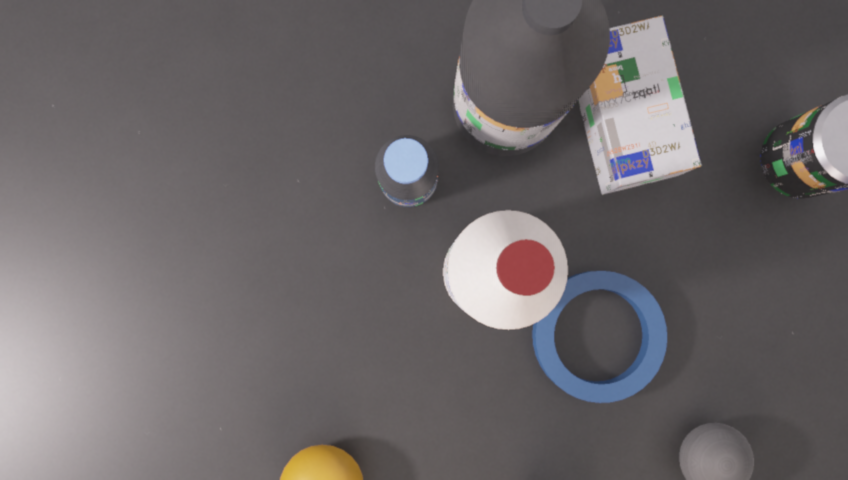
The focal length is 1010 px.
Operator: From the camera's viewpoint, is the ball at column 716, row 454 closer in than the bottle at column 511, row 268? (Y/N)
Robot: N
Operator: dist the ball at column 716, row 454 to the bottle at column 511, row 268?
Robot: 0.334 meters
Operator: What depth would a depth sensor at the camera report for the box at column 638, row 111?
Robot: 0.761 meters
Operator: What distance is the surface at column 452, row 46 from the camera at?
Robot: 0.841 meters
